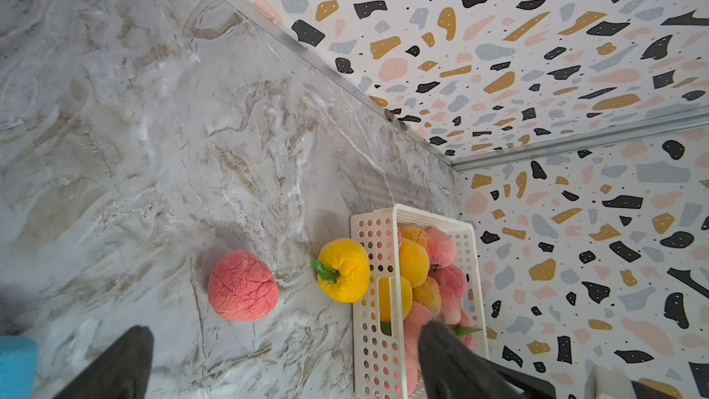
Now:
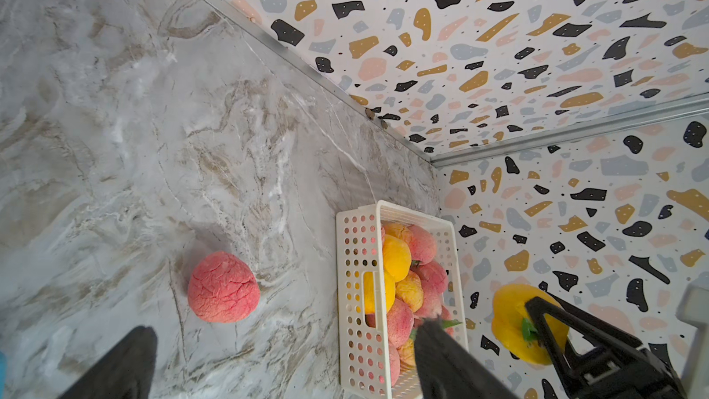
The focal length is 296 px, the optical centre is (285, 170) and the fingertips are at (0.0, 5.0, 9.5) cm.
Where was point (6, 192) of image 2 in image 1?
[40, 186]
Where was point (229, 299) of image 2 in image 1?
[249, 298]
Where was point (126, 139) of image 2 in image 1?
[151, 137]
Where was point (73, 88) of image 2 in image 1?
[102, 88]
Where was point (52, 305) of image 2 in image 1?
[80, 297]
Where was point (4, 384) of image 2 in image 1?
[35, 371]
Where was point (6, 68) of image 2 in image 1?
[41, 68]
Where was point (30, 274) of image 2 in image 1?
[60, 266]
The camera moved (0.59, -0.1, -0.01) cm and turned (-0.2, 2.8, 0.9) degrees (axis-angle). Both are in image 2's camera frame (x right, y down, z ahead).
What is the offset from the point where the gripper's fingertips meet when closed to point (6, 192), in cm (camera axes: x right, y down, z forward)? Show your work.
Same point in image 1: (40, 186)
Lens distortion: small
With the camera's turn undone = (40, 186) rotated by (0.2, -2.8, -0.9) degrees = (15, 190)
Shift in x = 15 − 6 = 9 px, too small to triangulate
Depth by eye ≈ 20.8 cm
Right of the camera ≈ -19.7 cm
Down from the camera ≈ 1.4 cm
From the fingertips = (right, down, depth) − fingertips = (-19.7, 1.4, 20.8) − (0.0, 5.0, 9.5) = (-19.7, -3.6, 11.3) cm
Between the fingers? no
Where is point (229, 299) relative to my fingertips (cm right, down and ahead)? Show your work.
Same point in image 1: (249, 298)
Lens distortion: small
With the camera's turn undone = (249, 298) rotated by (0.2, -2.8, -0.9) degrees = (236, 298)
Shift in x = 236 − 229 = 7 px, too small to triangulate
Depth by eye ≈ 25.7 cm
Right of the camera ≈ -4.9 cm
Down from the camera ≈ 10.5 cm
From the fingertips = (right, down, depth) − fingertips = (-4.9, 10.5, 25.7) − (0.0, 5.0, 9.5) = (-4.9, 5.5, 16.2) cm
Between the fingers? no
